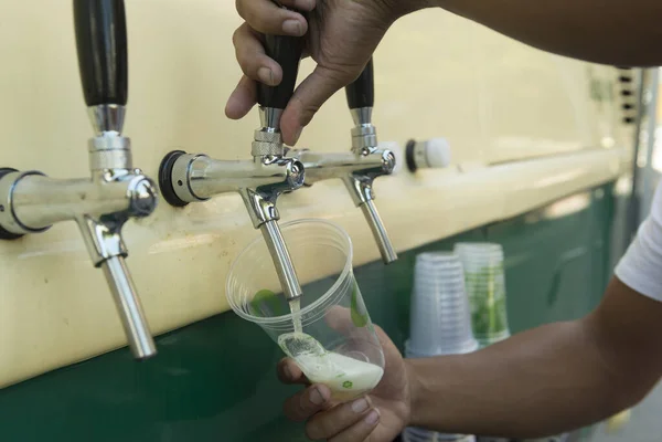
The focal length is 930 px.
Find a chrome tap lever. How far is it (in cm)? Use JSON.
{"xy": [367, 147], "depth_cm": 91.2}
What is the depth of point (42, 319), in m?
0.748
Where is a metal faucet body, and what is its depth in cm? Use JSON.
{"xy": [245, 182], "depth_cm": 78.7}
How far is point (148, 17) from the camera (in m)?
0.833
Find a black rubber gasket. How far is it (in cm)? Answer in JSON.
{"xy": [168, 179], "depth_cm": 84.1}
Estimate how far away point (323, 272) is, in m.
0.955
